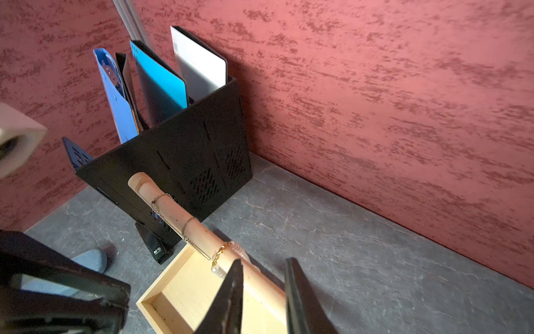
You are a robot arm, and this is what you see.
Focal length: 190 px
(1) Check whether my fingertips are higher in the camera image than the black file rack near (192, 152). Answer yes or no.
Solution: no
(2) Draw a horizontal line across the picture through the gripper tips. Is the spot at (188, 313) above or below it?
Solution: below
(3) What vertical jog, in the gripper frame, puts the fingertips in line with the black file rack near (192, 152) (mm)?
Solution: down: 42
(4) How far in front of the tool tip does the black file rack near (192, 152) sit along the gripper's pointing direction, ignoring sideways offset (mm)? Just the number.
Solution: 238
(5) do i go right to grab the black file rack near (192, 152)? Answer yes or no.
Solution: no
